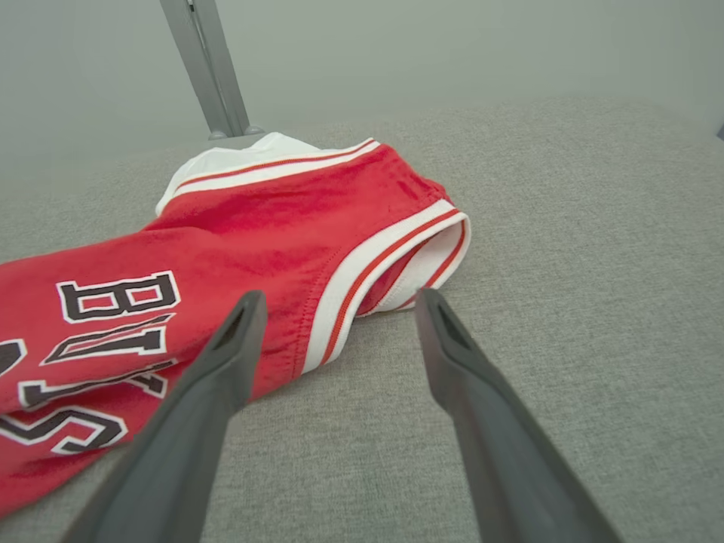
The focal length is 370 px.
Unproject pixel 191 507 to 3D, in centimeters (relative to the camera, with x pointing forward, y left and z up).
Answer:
(5.8, 2.8, -3.9)

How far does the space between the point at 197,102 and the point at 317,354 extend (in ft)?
2.014

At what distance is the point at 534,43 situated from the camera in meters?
0.620

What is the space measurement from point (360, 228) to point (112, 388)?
5.70 inches

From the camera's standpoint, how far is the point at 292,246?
0.619 feet

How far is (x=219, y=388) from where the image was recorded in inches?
2.92

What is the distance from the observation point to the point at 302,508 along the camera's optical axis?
0.511 ft

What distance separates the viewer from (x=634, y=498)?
0.524 ft

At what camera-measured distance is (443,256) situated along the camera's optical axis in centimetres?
20.7

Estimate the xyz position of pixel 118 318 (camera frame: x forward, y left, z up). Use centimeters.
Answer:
(17.1, 12.0, -2.3)

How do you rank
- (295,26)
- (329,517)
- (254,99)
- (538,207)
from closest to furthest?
(329,517) → (538,207) → (295,26) → (254,99)

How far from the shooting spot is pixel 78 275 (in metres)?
0.186

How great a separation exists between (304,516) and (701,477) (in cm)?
17.0

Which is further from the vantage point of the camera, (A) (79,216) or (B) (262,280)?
(A) (79,216)

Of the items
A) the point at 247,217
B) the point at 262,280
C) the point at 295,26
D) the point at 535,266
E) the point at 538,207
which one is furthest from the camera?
the point at 295,26

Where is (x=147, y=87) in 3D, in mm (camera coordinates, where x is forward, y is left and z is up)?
(583, 360, 310)

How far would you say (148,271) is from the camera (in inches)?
7.31

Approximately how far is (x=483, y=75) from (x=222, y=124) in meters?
0.465

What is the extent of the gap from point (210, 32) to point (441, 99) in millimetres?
398

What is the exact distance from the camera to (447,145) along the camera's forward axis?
13.18 inches

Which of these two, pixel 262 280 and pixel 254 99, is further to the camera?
pixel 254 99

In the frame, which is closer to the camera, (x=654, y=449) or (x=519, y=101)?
(x=654, y=449)

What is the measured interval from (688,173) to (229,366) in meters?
0.367
